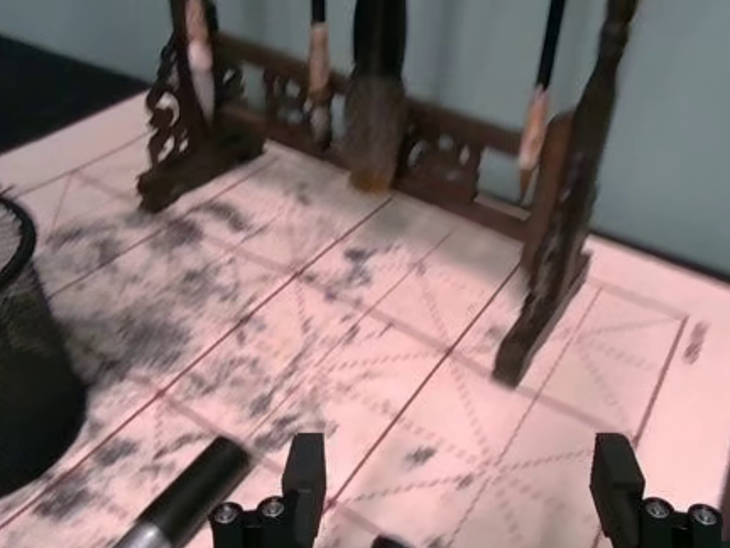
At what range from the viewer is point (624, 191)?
16.27 inches

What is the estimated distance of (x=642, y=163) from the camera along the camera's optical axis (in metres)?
0.398

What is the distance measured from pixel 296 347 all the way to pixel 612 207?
0.743ft

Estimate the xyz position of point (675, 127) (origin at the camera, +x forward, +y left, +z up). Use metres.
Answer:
(0.377, -0.185, 0.087)

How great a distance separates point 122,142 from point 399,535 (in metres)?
0.363

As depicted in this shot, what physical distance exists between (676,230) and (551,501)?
215 millimetres

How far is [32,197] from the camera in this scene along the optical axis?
0.449m

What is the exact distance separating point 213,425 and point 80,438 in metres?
0.056

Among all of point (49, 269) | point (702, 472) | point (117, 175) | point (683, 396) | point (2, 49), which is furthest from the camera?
point (2, 49)

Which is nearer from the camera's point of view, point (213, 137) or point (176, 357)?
point (176, 357)

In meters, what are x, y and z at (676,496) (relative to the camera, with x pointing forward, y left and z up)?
(0.278, -0.134, -0.096)

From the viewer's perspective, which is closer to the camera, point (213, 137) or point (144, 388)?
point (144, 388)

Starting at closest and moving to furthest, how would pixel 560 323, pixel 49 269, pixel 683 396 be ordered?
pixel 683 396 < pixel 560 323 < pixel 49 269

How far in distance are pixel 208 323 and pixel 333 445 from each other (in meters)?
0.102

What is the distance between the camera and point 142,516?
261 mm

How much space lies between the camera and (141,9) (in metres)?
0.563

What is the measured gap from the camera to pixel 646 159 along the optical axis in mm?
396

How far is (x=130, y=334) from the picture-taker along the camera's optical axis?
0.353 meters

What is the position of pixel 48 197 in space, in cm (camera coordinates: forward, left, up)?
(44.9, 20.4, 5.1)

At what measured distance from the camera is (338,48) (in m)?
0.478

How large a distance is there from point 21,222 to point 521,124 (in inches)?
11.69

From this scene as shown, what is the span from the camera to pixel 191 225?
16.76 inches

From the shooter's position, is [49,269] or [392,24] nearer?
[392,24]
